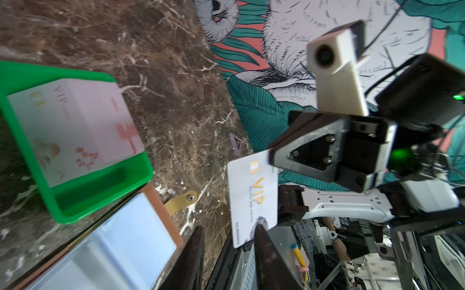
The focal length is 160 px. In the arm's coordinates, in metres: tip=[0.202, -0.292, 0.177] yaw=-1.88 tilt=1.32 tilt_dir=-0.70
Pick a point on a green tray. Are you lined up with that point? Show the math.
Green tray: at (75, 198)
Spot straight below the gripper: (94, 252)
Error right in the picture ≈ -0.033 m
Error up in the picture ≈ 0.042 m
Picture right, in the arm's axes = (cos(yaw), sin(yaw)) = (cos(-1.88), sin(-1.88)) = (-0.304, -0.953)
Picture up, in the arm's axes = (-sin(yaw), cos(yaw)) = (0.953, -0.304)
Move = error right * picture right + error up * picture up = -0.033 * (-0.304, -0.953) + 0.042 * (0.953, -0.304) = (0.050, 0.019) m
New position = tip + move = (0.202, -0.292) + (0.050, 0.019) = (0.252, -0.273) m
Length of the move = sqrt(0.050^2 + 0.019^2) = 0.053 m
Lined up (within 0.02 m)? 0.053 >= 0.02, so no
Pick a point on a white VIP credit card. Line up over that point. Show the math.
White VIP credit card: at (252, 176)
Spot straight below the gripper: (94, 252)
Error right in the picture ≈ 0.038 m
Error up in the picture ≈ 0.047 m
Picture right, in the arm's axes = (cos(yaw), sin(yaw)) = (cos(-1.88), sin(-1.88)) = (-0.304, -0.953)
Picture up, in the arm's axes = (-sin(yaw), cos(yaw)) = (0.953, -0.304)
Move = error right * picture right + error up * picture up = 0.038 * (-0.304, -0.953) + 0.047 * (0.953, -0.304) = (0.033, -0.051) m
New position = tip + move = (0.202, -0.292) + (0.033, -0.051) = (0.235, -0.343) m
Length of the move = sqrt(0.033^2 + (-0.051)^2) = 0.061 m
Already lined up (within 0.02 m)? 0.061 >= 0.02, so no
